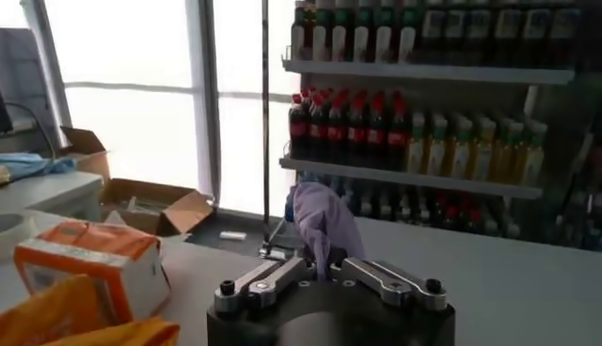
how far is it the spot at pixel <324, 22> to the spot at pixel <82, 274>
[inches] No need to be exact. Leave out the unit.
39
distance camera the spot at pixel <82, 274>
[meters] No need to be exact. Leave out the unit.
0.33
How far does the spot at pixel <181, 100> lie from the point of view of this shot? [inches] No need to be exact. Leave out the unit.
77
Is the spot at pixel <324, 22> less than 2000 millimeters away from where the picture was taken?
Yes.
